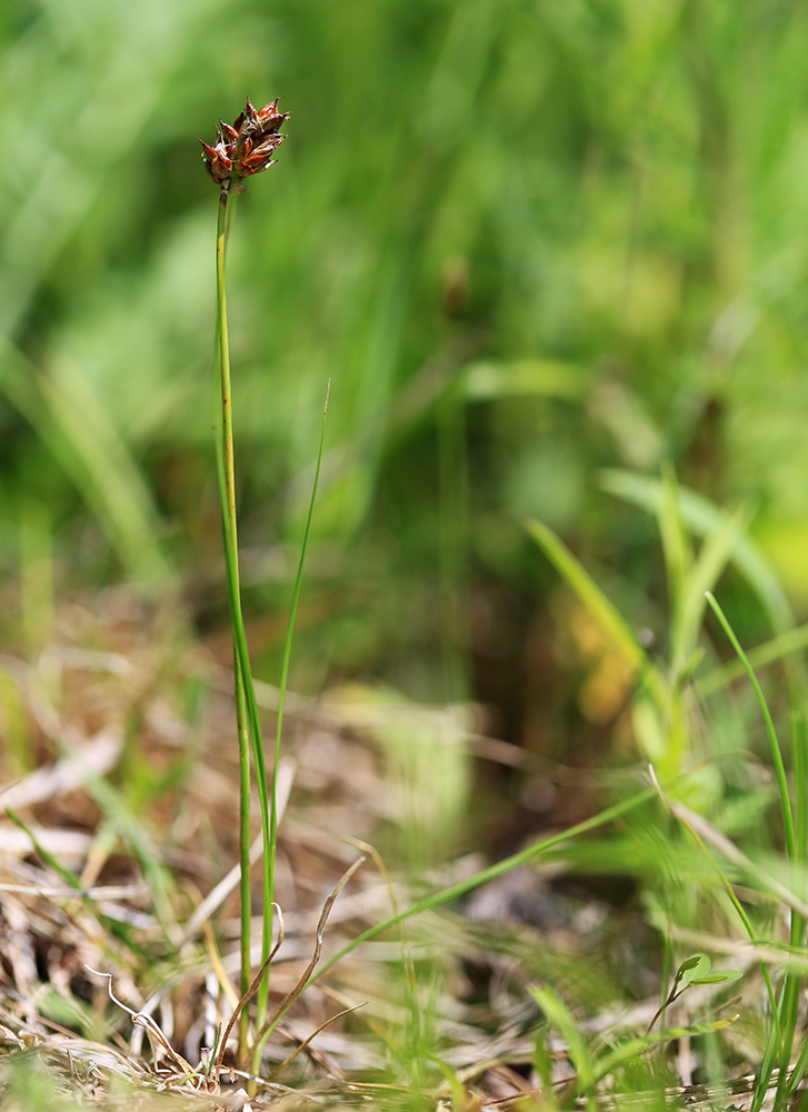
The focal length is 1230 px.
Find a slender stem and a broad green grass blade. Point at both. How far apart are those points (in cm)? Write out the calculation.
Slender stem: pixel (229, 544), depth ≈ 15.7 cm
Broad green grass blade: pixel (704, 527), depth ≈ 24.3 cm
Gap across the image ≈ 8.1 cm
Depth gap = 24.3 - 15.7 = 8.6 cm
Distance = sqrt(gap across the image^2 + depth gap^2) = sqrt(8.1^2 + 8.6^2) = 11.8 cm
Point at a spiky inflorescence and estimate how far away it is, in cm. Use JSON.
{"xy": [243, 146], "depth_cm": 14.3}
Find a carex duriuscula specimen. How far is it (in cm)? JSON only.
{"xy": [227, 174], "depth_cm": 14.6}
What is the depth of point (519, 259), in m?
0.330
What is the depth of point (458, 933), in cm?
21.3
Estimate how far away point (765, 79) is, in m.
0.272
